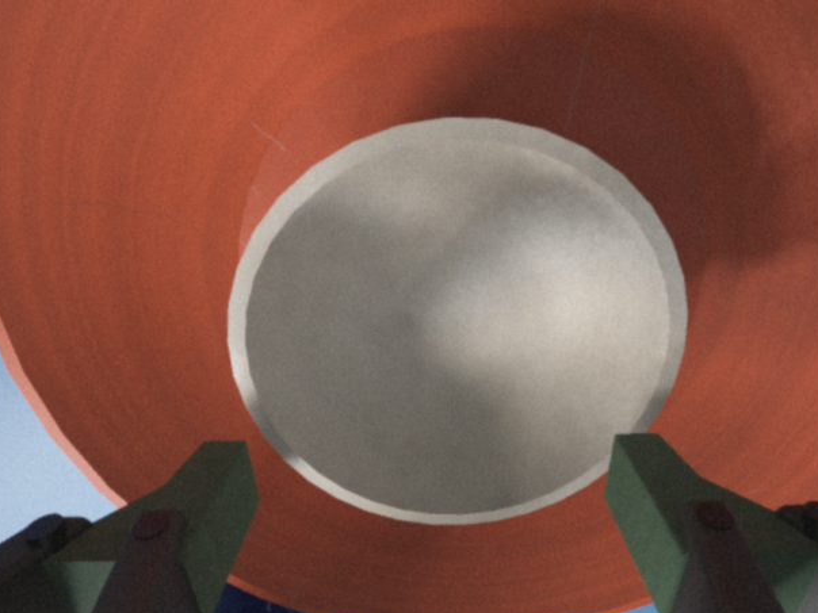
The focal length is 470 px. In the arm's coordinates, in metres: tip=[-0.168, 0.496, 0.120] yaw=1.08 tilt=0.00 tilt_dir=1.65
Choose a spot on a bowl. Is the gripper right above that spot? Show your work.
Bowl: at (457, 320)
Going straight down, the gripper lands at: (428, 389)
Offset right in the picture ≈ 0.006 m
Offset up in the picture ≈ 0.018 m
Picture right, in the arm's axes = (cos(yaw), sin(yaw)) = (cos(1.08), sin(1.08)) = (0.471, 0.882)
Picture up, in the arm's axes = (-sin(yaw), cos(yaw)) = (-0.882, 0.471)
Move = offset right · picture right + offset up · picture up = 0.006 · (0.471, 0.882) + 0.018 · (-0.882, 0.471) = (-0.013, 0.014) m
Goal = tip + move = (-0.168, 0.496) + (-0.013, 0.014) = (-0.181, 0.510) m
Distance to move = √((-0.013)² + 0.014²) = 0.019 m
Lined up (within 0.02 m)? 0.019 < 0.02, so yes
